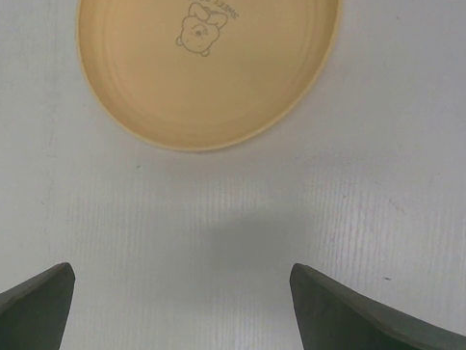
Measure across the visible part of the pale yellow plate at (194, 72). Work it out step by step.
Actual size ≈ 17.8 cm
Edge pixels: (85, 73), (319, 73)
Size in pixels = 319 - 85 = 234 px
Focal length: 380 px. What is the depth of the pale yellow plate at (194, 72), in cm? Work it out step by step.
Depth = focal length × actual size / size in pixels = 380 × 17.8 / 234 = 28.9 cm
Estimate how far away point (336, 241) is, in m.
0.282
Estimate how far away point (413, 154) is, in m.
0.266
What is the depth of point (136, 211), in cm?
32.1
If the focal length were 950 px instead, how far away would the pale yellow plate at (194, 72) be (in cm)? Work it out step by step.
Depth = focal length × actual size / size in pixels = 950 × 17.8 / 234 = 72.3 cm
